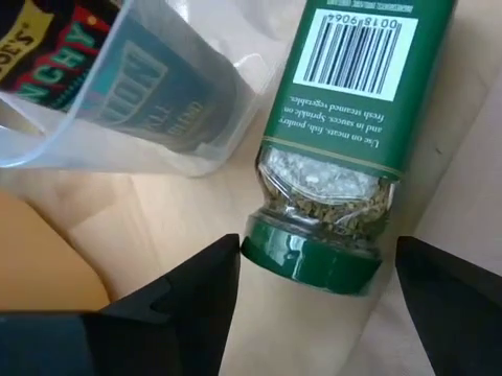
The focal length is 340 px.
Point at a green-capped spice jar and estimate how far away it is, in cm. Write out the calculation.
Position in the image: (337, 140)
Edges: (272, 111), (408, 150)
Apparent size = √((408 − 272)² + (150 − 111)²) = 141 px
Real size ≈ 3.8 cm
Depth = focal length × real size / apparent size = 340 × 3.8 / 141 = 9.2 cm
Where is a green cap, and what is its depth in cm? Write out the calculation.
Position in the image: (321, 265)
Edges: (244, 240), (373, 276)
Apparent size = √((373 − 244)² + (276 − 240)²) = 134 px
Real size ≈ 3.8 cm
Depth = focal length × real size / apparent size = 340 × 3.8 / 134 = 9.6 cm
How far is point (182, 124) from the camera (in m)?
0.119
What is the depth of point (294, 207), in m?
0.093
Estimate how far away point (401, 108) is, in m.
0.085
